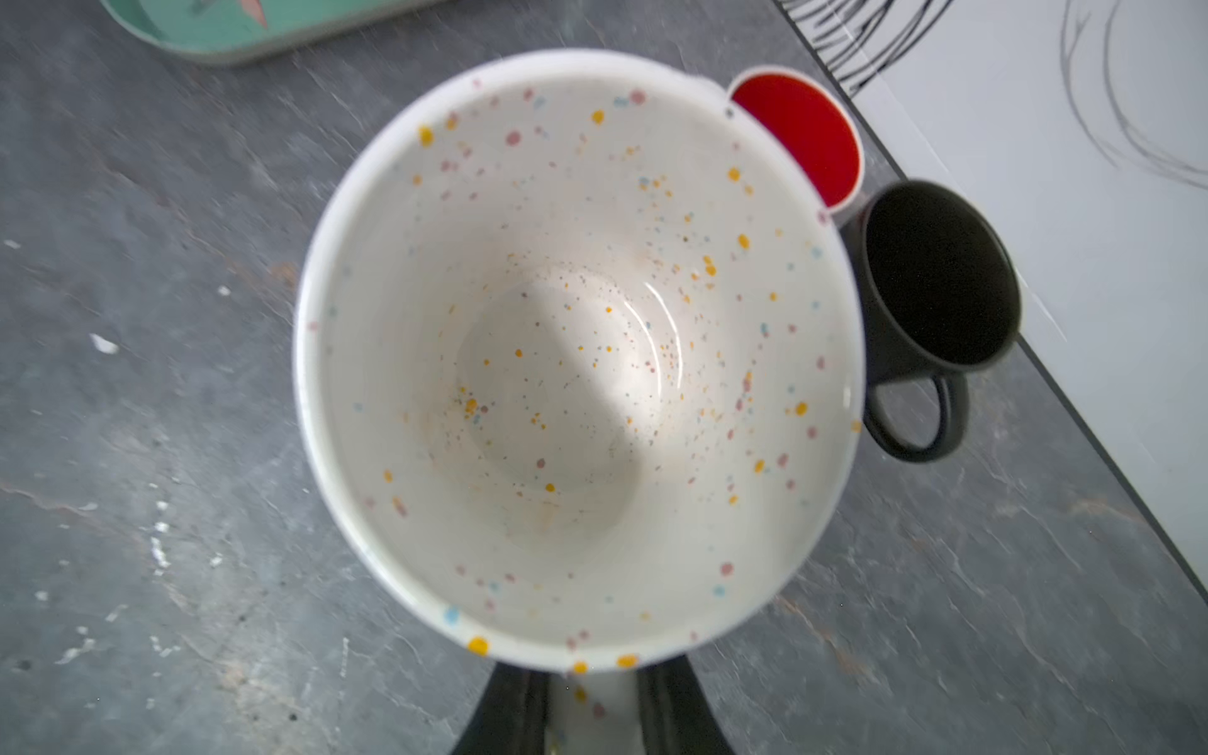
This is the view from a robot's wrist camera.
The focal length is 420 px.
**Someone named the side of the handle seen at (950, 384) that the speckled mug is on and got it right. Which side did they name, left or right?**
left

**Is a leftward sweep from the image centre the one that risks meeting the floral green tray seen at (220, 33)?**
yes

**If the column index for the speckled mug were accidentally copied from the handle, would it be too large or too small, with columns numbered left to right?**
too large

